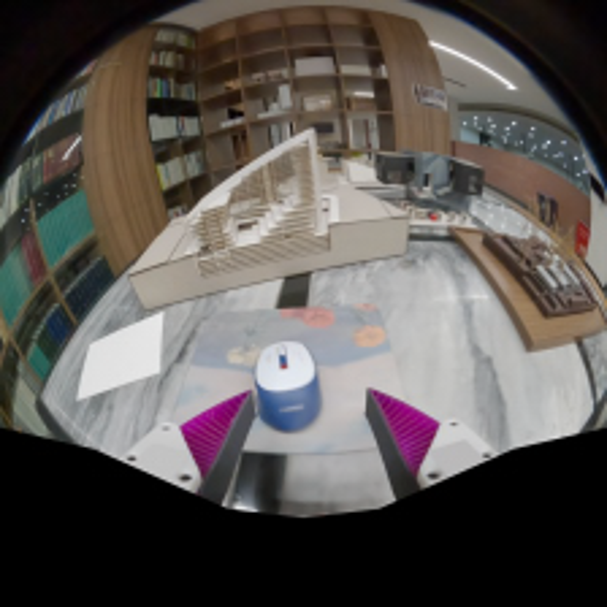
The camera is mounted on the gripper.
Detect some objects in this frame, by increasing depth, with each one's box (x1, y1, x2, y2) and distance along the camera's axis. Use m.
1. blue and white mouse: [255, 341, 320, 431], 0.219 m
2. floral mouse pad: [173, 304, 401, 455], 0.288 m
3. white paper sheet: [79, 312, 163, 401], 0.304 m
4. white architectural model: [190, 130, 331, 276], 0.413 m

